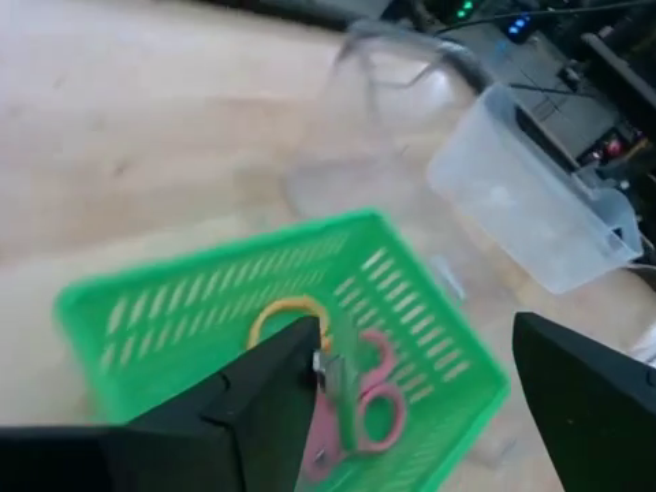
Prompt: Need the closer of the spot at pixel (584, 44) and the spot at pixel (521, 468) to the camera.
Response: The spot at pixel (521, 468)

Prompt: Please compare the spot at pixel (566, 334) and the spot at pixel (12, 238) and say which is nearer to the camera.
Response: The spot at pixel (566, 334)

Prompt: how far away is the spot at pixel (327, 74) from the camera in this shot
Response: 43 cm

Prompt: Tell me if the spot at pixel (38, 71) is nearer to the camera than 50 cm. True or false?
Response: True

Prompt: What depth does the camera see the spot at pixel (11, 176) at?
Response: 21 cm

